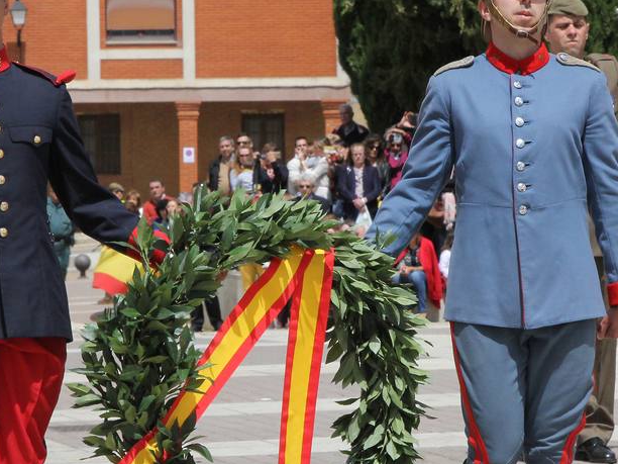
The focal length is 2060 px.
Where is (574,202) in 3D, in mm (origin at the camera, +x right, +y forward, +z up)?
(816, 6310, 90)

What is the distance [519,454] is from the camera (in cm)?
625

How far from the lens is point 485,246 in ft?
20.5

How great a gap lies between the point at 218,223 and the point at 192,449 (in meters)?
0.67

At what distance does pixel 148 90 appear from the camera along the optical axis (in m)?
54.3

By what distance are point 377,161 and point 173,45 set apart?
30066 millimetres

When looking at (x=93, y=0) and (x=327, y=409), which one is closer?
(x=327, y=409)

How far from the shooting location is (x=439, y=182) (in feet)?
21.0

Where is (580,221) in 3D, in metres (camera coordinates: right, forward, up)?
(0.84, 6.32, 0.03)

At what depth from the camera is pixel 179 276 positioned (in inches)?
233

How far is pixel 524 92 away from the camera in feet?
20.7

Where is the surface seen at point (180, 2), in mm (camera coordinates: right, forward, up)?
(-3356, 53984, 5982)

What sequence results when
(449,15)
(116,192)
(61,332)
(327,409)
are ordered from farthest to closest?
(116,192) → (449,15) → (327,409) → (61,332)

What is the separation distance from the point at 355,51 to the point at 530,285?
3211cm

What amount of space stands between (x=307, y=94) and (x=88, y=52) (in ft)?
19.0

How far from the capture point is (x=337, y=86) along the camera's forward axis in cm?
5432

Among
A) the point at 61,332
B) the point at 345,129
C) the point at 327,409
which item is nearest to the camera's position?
the point at 61,332

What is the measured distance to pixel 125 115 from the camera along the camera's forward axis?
180 ft

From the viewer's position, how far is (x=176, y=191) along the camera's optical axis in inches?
2146

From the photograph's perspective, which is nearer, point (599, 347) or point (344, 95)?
point (599, 347)

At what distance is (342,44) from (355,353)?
33022 millimetres

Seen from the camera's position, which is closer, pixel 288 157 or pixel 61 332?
pixel 61 332

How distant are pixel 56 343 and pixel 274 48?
48.2 meters
